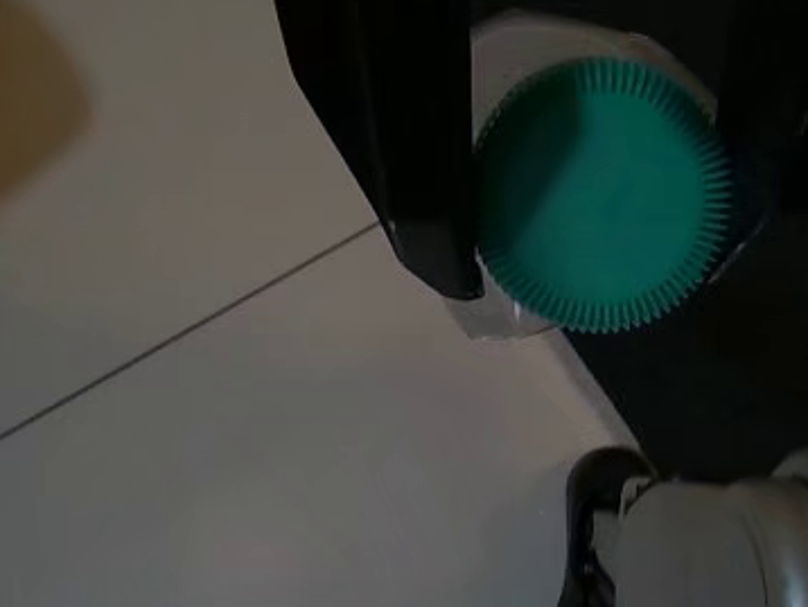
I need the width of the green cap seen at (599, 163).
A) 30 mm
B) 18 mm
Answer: A
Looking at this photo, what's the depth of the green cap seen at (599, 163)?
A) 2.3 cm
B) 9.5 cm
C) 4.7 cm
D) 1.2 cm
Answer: B
